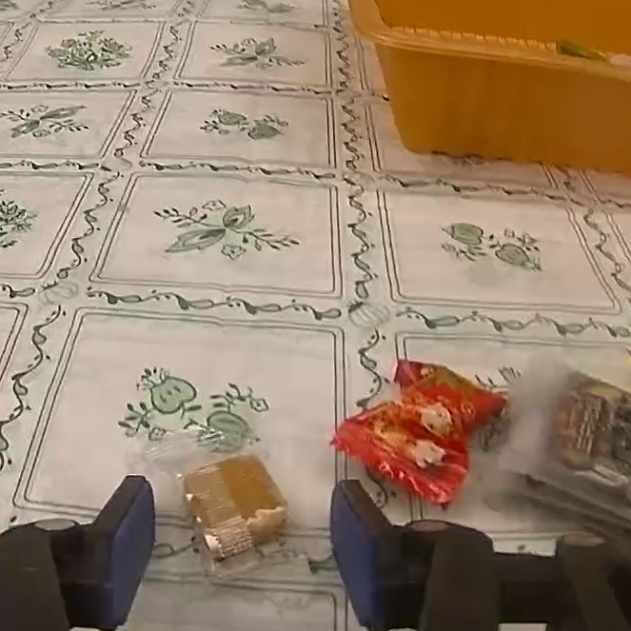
Q: Which way should the camera turn, left or right, for the small red packet at (417, 435) to still be visible after whatever is at the centre of the current view has left the frame?
A: Right.
Q: For an observer opposite the camera and looking at it, does the brown wafer appear to the left of the small red packet at (417, 435)?
A: No.
